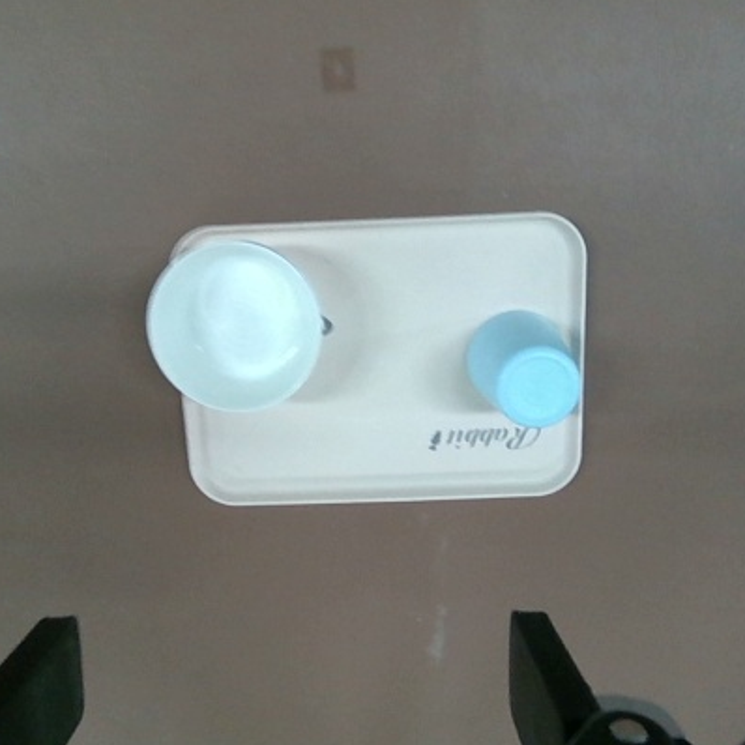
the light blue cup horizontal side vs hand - Right.
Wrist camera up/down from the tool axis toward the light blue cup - Up.
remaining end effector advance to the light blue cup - 0.307 m.
